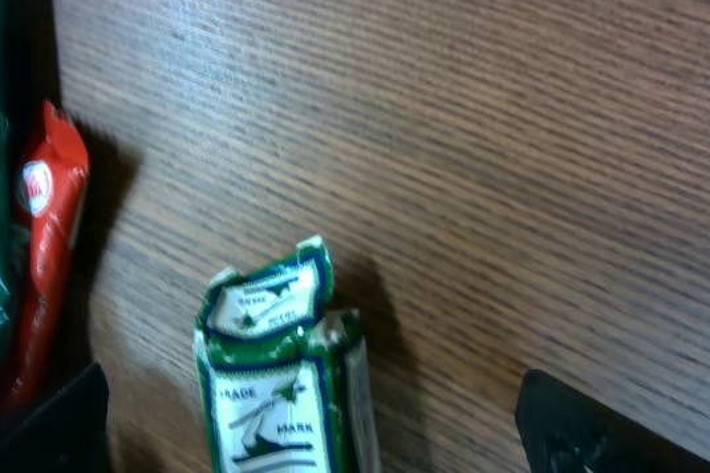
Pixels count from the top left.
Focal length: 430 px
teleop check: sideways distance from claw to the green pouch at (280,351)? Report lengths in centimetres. It's 0.6 cm left.
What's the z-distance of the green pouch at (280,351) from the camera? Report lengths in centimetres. Looks like 8.0 cm.
